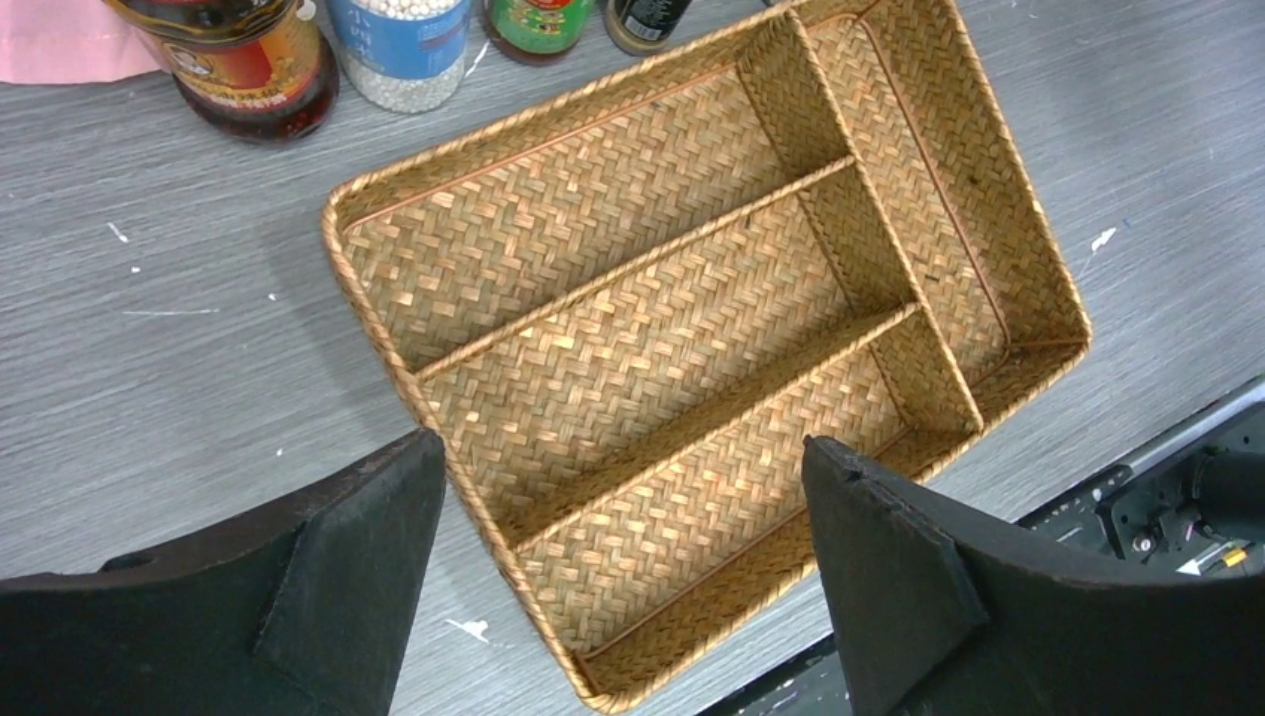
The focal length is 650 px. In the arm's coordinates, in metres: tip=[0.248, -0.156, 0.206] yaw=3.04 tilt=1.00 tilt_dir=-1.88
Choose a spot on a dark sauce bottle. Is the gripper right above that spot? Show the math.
Dark sauce bottle: at (243, 48)
Going straight down, the gripper lands at: (513, 429)
Offset right in the image ≈ -0.106 m
Offset up in the image ≈ 0.132 m
Image right, in the arm's axes = (cos(yaw), sin(yaw)) = (cos(3.04), sin(3.04)) = (-0.995, 0.101)
Image up, in the arm's axes = (-sin(yaw), cos(yaw)) = (-0.101, -0.995)
Move = offset right · image right + offset up · image up = -0.106 · (-0.995, 0.101) + 0.132 · (-0.101, -0.995) = (0.092, -0.142) m
New position = tip + move = (0.248, -0.156) + (0.092, -0.142) = (0.340, -0.298) m
Distance to move = √(0.092² + (-0.142)²) = 0.169 m
Lined up (within 0.02 m)? 0.169 ≥ 0.02, so no
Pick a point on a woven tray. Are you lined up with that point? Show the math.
Woven tray: at (718, 264)
Going straight down, the gripper lands at: (513, 429)
Offset right in the image ≈ 0.115 m
Offset up in the image ≈ 0.093 m
Image right, in the arm's axes = (cos(yaw), sin(yaw)) = (cos(3.04), sin(3.04)) = (-0.995, 0.101)
Image up, in the arm's axes = (-sin(yaw), cos(yaw)) = (-0.101, -0.995)
Move = offset right · image right + offset up · image up = 0.115 · (-0.995, 0.101) + 0.093 · (-0.101, -0.995) = (-0.124, -0.081) m
New position = tip + move = (0.248, -0.156) + (-0.124, -0.081) = (0.124, -0.237) m
Distance to move = √((-0.124)² + (-0.081)²) = 0.148 m
Lined up (within 0.02 m)? 0.148 ≥ 0.02, so no
